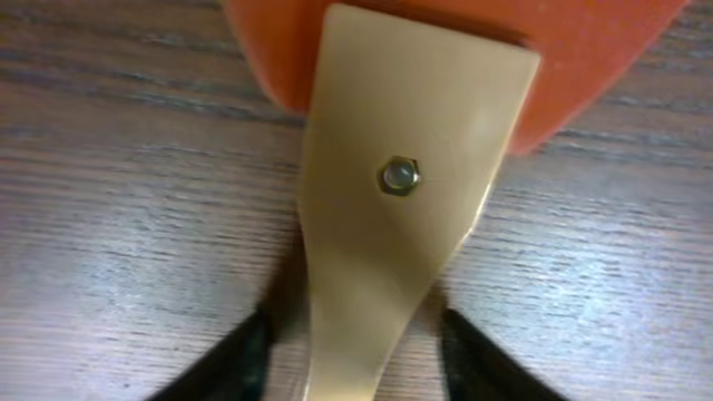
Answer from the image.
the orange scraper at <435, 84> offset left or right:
13 millimeters to the right
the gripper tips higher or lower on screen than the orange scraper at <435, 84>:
lower
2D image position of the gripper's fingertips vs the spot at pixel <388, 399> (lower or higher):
higher
